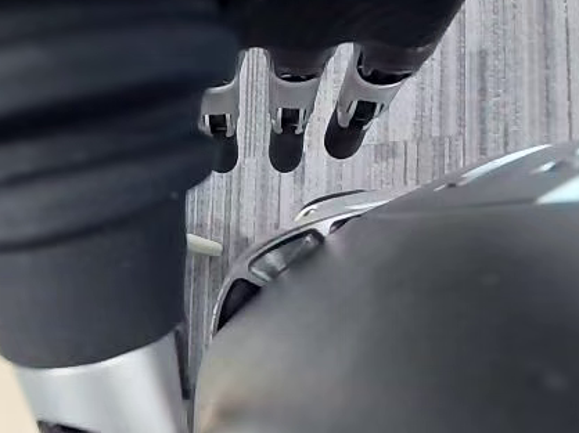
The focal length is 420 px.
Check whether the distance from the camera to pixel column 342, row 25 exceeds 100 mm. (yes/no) no
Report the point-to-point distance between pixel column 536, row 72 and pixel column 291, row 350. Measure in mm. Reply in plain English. The direct distance between pixel column 536, row 72 and pixel column 291, row 350 works out to 651 mm.
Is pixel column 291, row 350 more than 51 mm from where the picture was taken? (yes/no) yes
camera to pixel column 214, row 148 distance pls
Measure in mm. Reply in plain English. Looking through the camera, pixel column 214, row 148 is about 62 mm away.
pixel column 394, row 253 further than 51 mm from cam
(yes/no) yes
